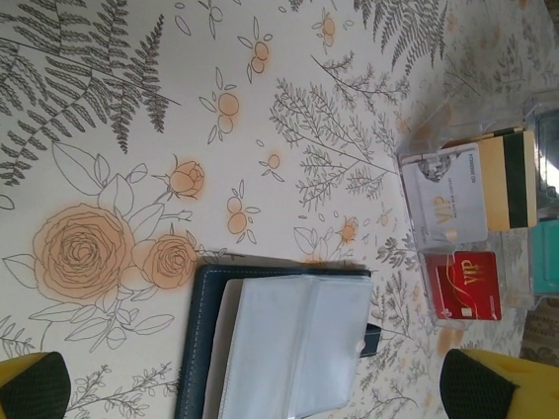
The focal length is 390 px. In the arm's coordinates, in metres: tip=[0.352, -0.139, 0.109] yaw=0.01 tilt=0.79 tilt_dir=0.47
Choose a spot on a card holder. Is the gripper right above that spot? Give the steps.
Card holder: at (273, 361)
Going straight down, the gripper lands at: (105, 289)
Error right in the picture ≈ 0.091 m
Error up in the picture ≈ -0.060 m
Picture right, in the arm's axes = (cos(yaw), sin(yaw)) = (cos(0.01), sin(0.01)) = (1.000, 0.010)
Picture up, in the arm's axes = (-sin(yaw), cos(yaw)) = (-0.010, 1.000)
Move = error right × picture right + error up × picture up = 0.091 × (1.000, 0.010) + (-0.060) × (-0.010, 1.000) = (0.092, -0.059) m
Goal = tip + move = (0.352, -0.139) + (0.092, -0.059) = (0.444, -0.198) m
Distance to move = √(0.092² + (-0.059)²) = 0.109 m
Lined up (within 0.02 m)? 0.109 ≥ 0.02, so no
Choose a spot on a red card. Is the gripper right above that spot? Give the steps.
Red card: at (464, 287)
Going straight down, the gripper lands at: (105, 289)
Error right in the picture ≈ 0.321 m
Error up in the picture ≈ -0.058 m
Picture right, in the arm's axes = (cos(yaw), sin(yaw)) = (cos(0.01), sin(0.01)) = (1.000, 0.010)
Picture up, in the arm's axes = (-sin(yaw), cos(yaw)) = (-0.010, 1.000)
Move = error right × picture right + error up × picture up = 0.321 × (1.000, 0.010) + (-0.058) × (-0.010, 1.000) = (0.322, -0.055) m
Goal = tip + move = (0.352, -0.139) + (0.322, -0.055) = (0.674, -0.194) m
Distance to move = √(0.322² + (-0.055)²) = 0.327 m
Lined up (within 0.02 m)? 0.327 ≥ 0.02, so no
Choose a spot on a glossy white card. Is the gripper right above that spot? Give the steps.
Glossy white card: at (445, 193)
Going straight down, the gripper lands at: (105, 289)
Error right in the picture ≈ 0.266 m
Error up in the picture ≈ 0.031 m
Picture right, in the arm's axes = (cos(yaw), sin(yaw)) = (cos(0.01), sin(0.01)) = (1.000, 0.010)
Picture up, in the arm's axes = (-sin(yaw), cos(yaw)) = (-0.010, 1.000)
Move = error right × picture right + error up × picture up = 0.266 × (1.000, 0.010) + 0.031 × (-0.010, 1.000) = (0.266, 0.034) m
Goal = tip + move = (0.352, -0.139) + (0.266, 0.034) = (0.618, -0.105) m
Distance to move = √(0.266² + 0.034²) = 0.268 m
Lined up (within 0.02 m)? 0.268 ≥ 0.02, so no
